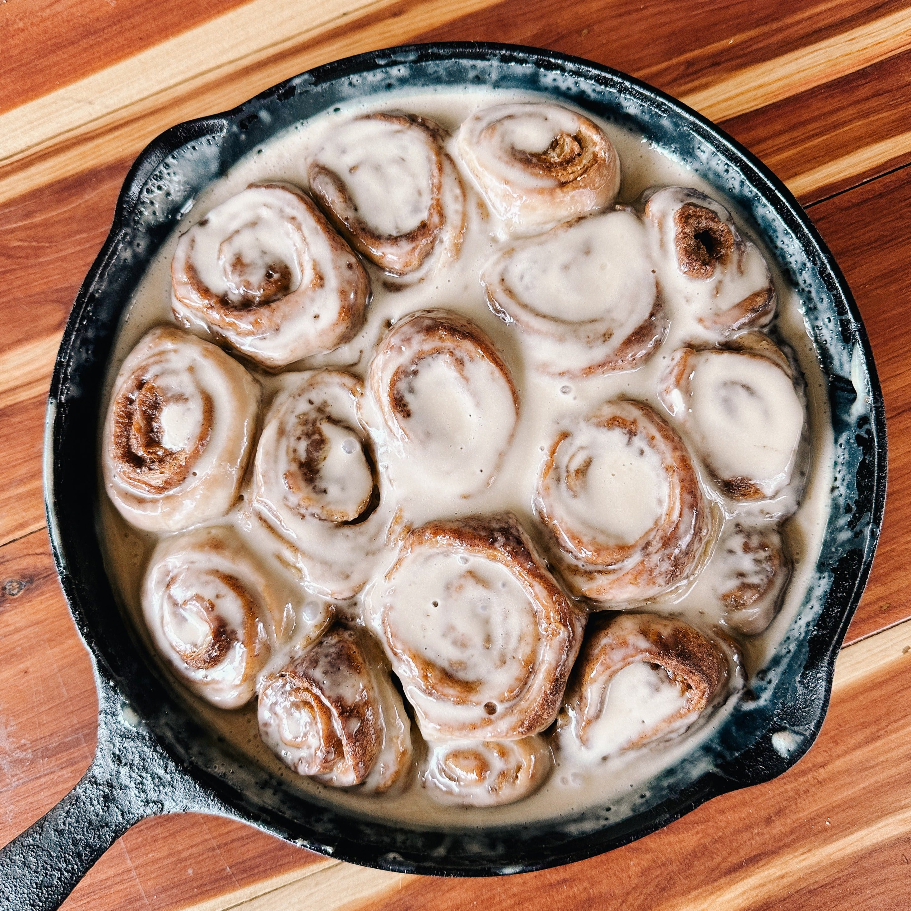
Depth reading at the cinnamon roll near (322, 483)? about 32.6 cm
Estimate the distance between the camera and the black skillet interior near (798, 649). about 33.1 cm
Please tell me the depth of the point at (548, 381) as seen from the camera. about 33.1 cm
